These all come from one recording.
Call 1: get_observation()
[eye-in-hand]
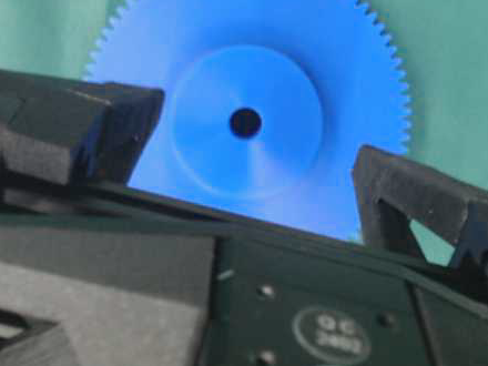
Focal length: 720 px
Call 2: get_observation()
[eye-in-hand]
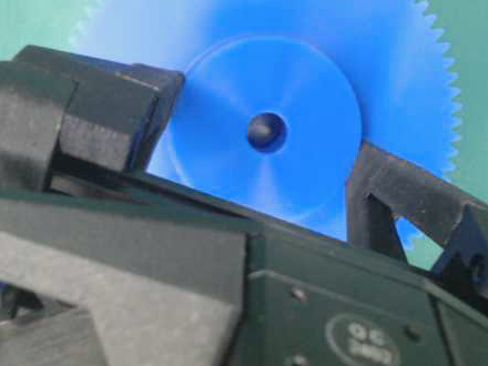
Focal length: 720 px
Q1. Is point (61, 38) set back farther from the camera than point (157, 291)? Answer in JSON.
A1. {"answer": true}

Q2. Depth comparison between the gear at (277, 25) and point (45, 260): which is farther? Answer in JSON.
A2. {"answer": "gear at (277, 25)"}

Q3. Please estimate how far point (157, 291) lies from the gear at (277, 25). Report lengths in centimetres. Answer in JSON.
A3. {"answer_cm": 9.9}

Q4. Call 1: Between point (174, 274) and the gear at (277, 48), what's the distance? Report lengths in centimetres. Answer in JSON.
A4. {"answer_cm": 14.2}

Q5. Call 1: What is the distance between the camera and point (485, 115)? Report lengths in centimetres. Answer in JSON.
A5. {"answer_cm": 23.7}

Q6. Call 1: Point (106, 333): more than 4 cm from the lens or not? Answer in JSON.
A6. {"answer": true}

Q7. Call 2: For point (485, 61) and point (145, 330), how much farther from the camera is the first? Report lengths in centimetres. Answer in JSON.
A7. {"answer_cm": 20.0}

